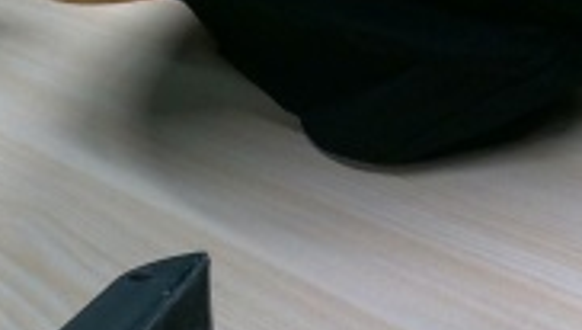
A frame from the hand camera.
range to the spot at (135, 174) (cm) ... 25.3
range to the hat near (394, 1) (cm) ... 20.2
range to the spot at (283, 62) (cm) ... 23.0
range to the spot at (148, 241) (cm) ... 21.9
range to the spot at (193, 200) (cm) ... 23.2
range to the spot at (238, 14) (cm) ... 22.2
